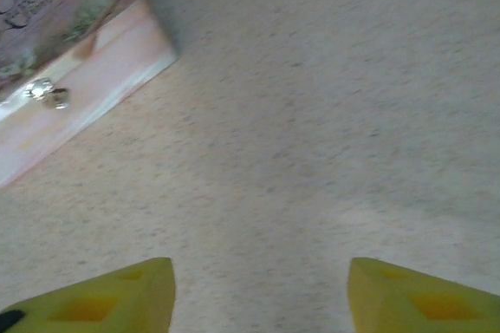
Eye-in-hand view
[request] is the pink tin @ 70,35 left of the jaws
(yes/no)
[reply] Yes
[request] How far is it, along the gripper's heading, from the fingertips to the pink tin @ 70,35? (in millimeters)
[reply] 230
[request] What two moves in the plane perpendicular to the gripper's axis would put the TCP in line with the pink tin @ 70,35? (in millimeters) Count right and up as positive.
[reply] [-160, 31]
